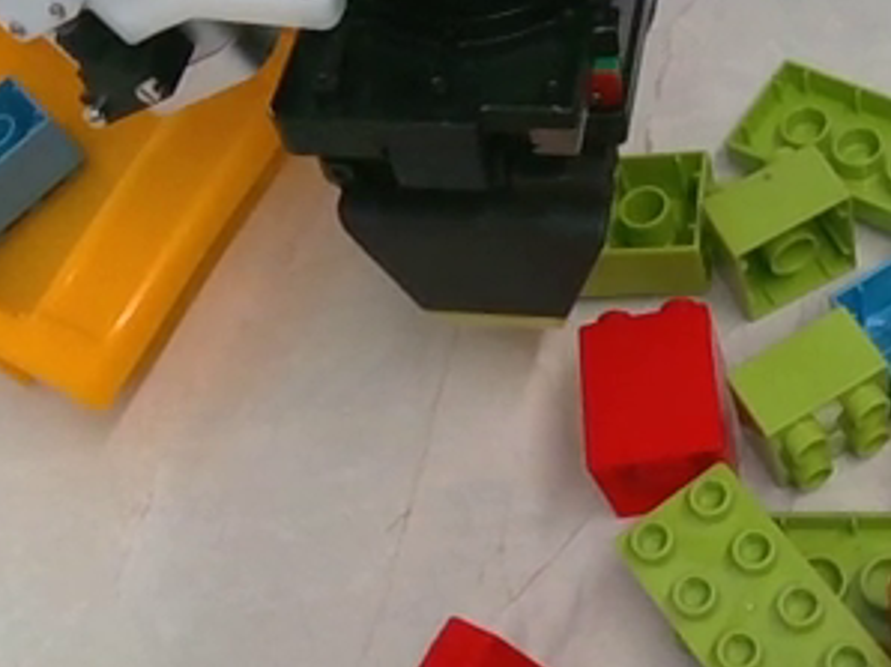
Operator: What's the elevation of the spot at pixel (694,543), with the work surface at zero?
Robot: roughly 0.025 m
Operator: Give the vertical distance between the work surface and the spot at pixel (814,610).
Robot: roughly 0.025 m
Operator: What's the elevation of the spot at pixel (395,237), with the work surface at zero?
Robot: roughly 0.067 m
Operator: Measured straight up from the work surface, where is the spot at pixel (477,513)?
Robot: roughly 0.000 m
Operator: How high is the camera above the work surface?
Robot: roughly 0.266 m
